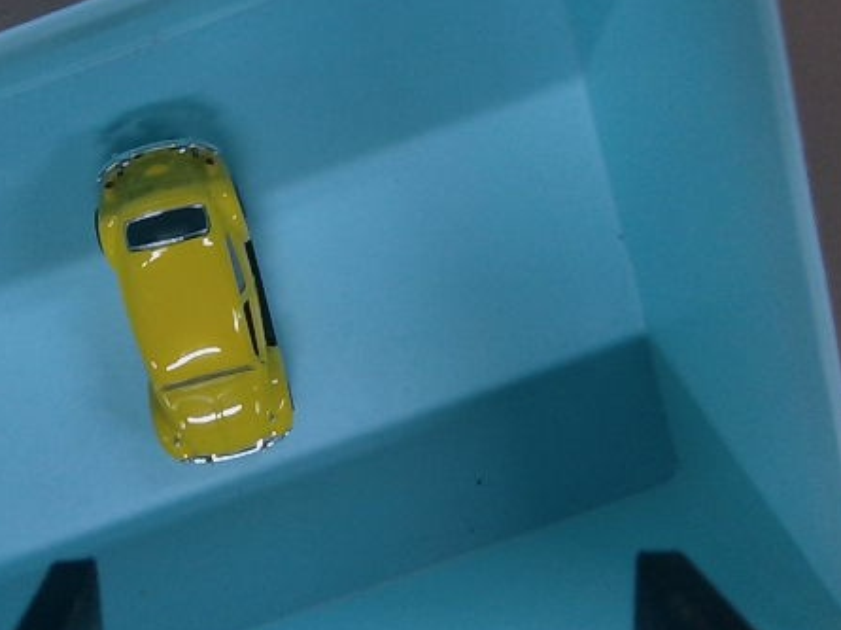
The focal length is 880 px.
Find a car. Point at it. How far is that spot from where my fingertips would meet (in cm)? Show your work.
Where the fingertips would meet: pixel (361, 574), depth ≈ 16.0 cm
Car: pixel (172, 233), depth ≈ 26.5 cm
Ahead = object depth - fingertip depth = 26.5 - 16.0 = 10.5 cm
Right of the fingertips ≈ -4.9 cm
Down from the fingertips ≈ -6.5 cm
Total distance = sqrt(ahead^2 + right^2 + down^2) = sqrt(10.5^2 + (-4.9)^2 + (-6.5)^2) = 13.3 cm
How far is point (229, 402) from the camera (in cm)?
28.6
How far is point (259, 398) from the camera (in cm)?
28.9
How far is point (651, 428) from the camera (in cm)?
32.6
